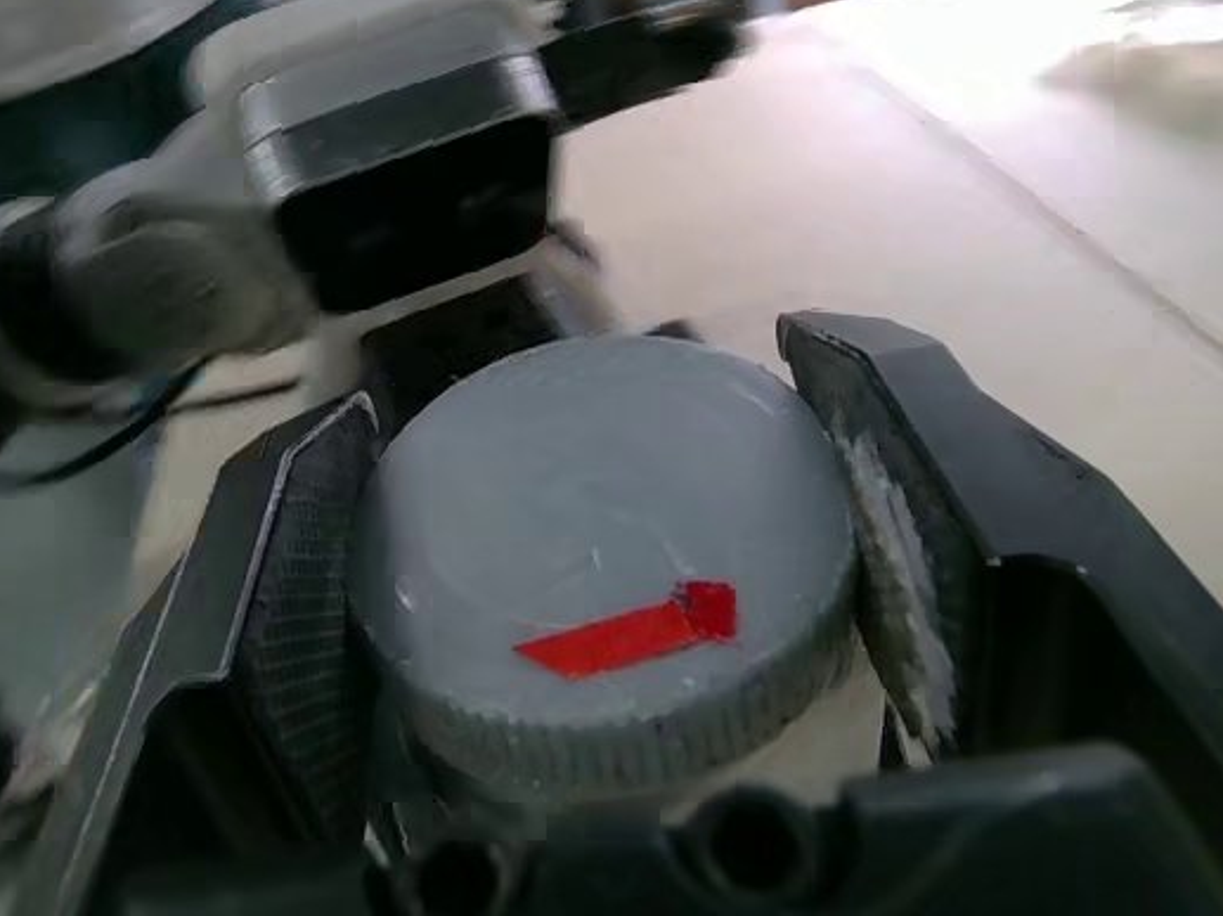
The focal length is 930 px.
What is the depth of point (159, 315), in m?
0.25
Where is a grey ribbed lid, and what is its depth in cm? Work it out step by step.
Location: (599, 472)
Opposite edges: (392, 674), (830, 454)
Apparent size = √((830 − 392)² + (674 − 454)²) = 490 px
Physical size ≈ 4.3 cm
Distance = focal length × physical size / apparent size = 930 × 4.3 / 490 = 8.2 cm
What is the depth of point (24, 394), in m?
0.27
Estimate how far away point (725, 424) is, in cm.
9.0
